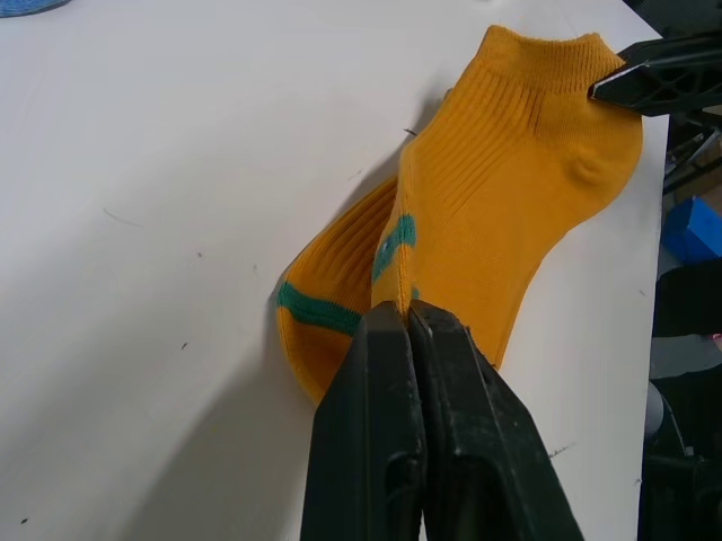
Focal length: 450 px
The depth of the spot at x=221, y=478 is 0.111 m.
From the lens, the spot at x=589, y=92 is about 0.194 m away.
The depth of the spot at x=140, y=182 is 0.141 m.
